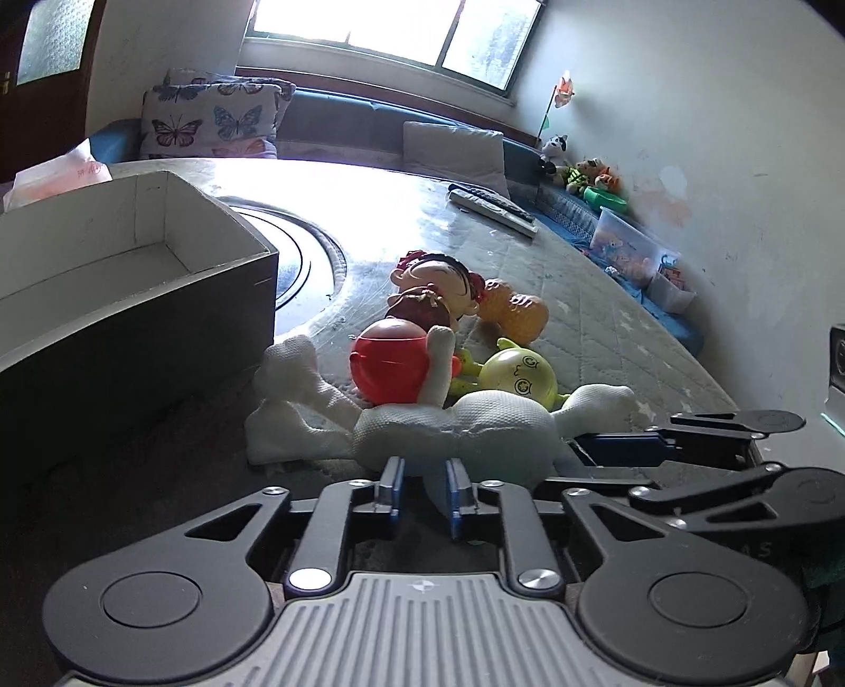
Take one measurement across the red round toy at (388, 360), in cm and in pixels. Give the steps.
True size ≈ 4.3 cm
Opposite edges: (349, 363), (429, 358)
Size in the image = √((429 − 349)² + (363 − 358)²) = 80 px
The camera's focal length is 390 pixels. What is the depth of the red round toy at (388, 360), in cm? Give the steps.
Distance = focal length × true size / size in the image = 390 × 4.3 / 80 = 21.0 cm
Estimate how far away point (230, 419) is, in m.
0.185
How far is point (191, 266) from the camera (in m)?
0.252
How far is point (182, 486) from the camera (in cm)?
14.9
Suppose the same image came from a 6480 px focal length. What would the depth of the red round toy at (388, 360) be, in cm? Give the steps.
Distance = focal length × true size / size in the image = 6480 × 4.3 / 80 = 348.3 cm
